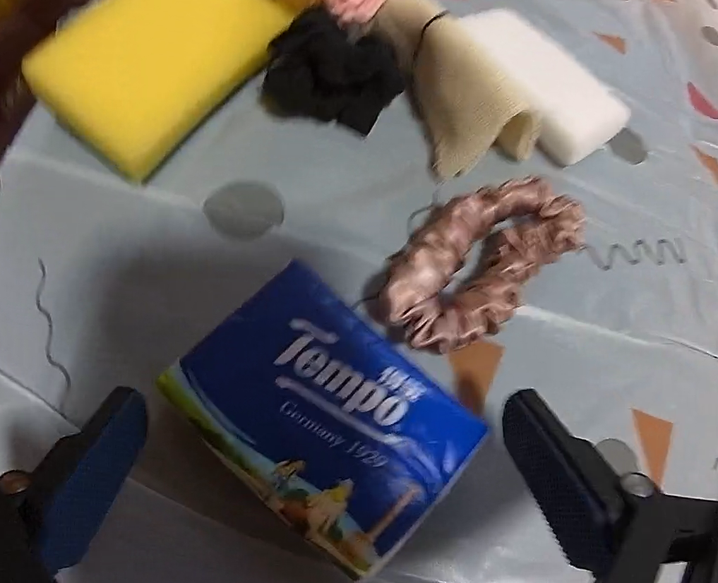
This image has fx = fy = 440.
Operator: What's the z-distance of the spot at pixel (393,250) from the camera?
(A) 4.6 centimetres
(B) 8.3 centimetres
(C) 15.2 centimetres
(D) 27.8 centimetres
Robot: C
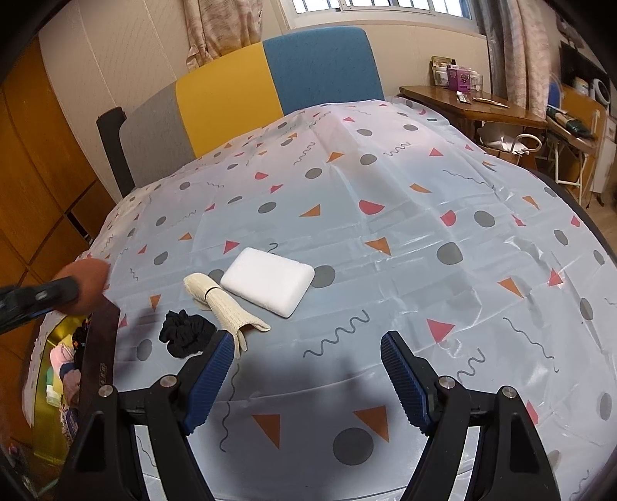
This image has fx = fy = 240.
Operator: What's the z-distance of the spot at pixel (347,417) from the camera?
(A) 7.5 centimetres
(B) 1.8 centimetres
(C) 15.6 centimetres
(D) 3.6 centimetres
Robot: C
